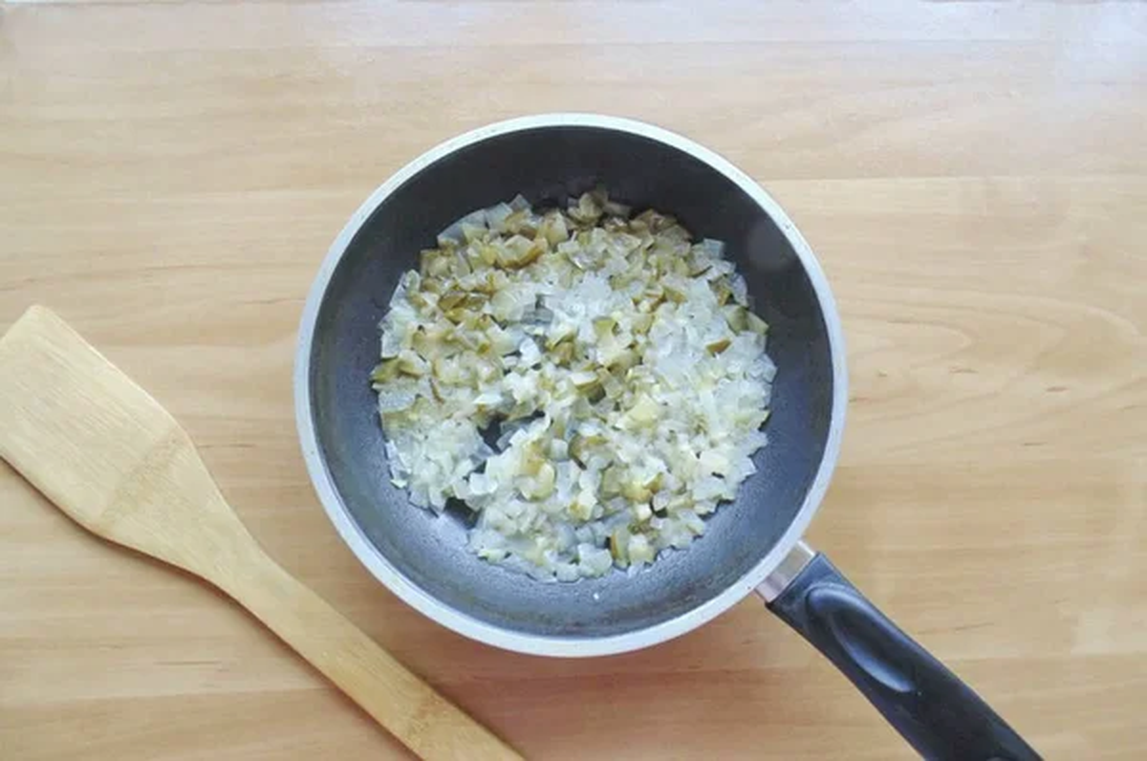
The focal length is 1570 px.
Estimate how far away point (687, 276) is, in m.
0.710
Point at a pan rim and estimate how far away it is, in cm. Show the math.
Position in the image: (509, 633)
Opposite edges: (345, 542), (811, 255)
Apparent size = √((811 - 345)² + (542 - 255)²) = 547 px
Real size ≈ 22.0 cm
Distance = focal length × real size / apparent size = 1570 × 22.0 / 547 = 63.1 cm
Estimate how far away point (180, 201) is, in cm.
71.8
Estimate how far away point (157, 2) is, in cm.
72.8
